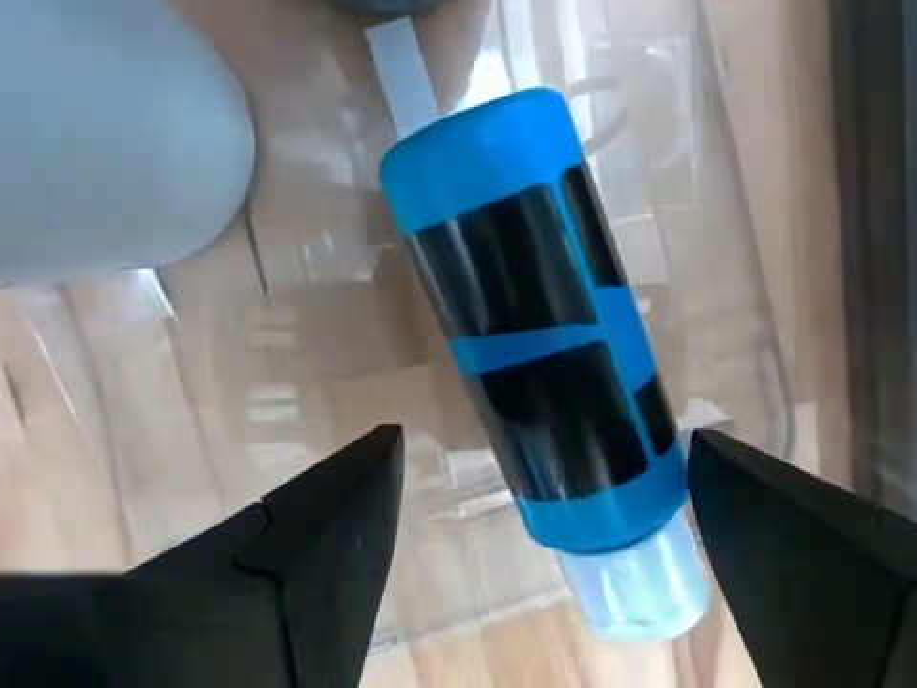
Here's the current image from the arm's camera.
Question: Assuming the lens faces south, is the blue bottle located at (486, 174) west or east of the white bottle located at (65, 144)?
A: east
B: west
Answer: B

Question: Which way, right or left in the image, would the blue bottle located at (486, 174) be shoved if the white bottle located at (65, 144) were pushed straight into it?
A: right
B: left
Answer: A

